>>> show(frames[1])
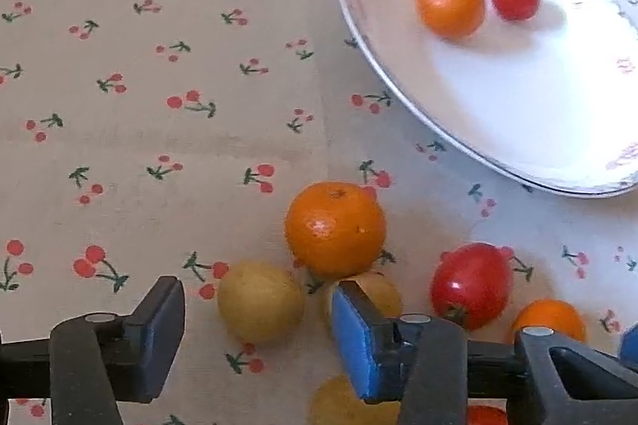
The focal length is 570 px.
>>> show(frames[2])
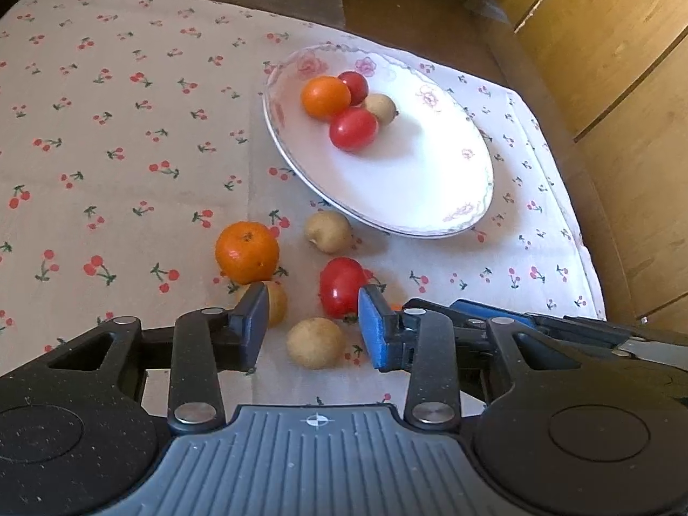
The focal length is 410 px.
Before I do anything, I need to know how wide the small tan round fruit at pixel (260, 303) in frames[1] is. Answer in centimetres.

2.8 cm

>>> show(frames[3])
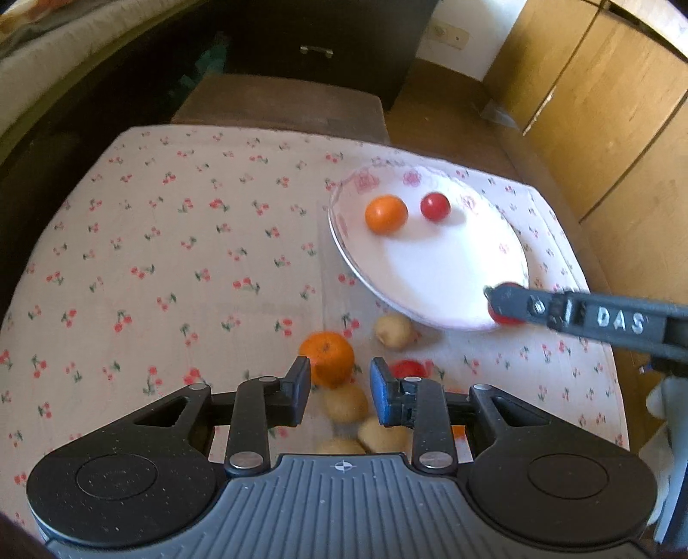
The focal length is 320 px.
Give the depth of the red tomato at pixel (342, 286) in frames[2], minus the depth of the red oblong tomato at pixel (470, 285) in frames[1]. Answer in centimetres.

3.2 cm

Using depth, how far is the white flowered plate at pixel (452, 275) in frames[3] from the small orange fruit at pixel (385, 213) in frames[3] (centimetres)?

8.0 cm

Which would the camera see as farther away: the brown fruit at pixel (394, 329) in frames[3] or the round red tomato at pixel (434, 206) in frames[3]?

The round red tomato

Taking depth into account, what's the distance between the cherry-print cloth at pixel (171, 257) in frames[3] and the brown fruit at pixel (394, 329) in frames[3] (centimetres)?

17.2 cm

